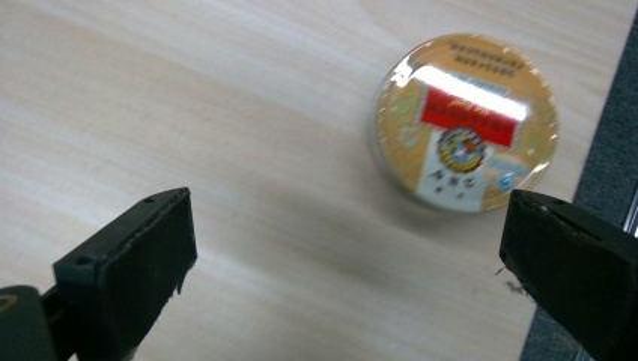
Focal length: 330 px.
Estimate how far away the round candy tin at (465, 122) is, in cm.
12.0
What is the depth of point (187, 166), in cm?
14.6
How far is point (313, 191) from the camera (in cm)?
14.7
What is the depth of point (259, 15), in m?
0.152
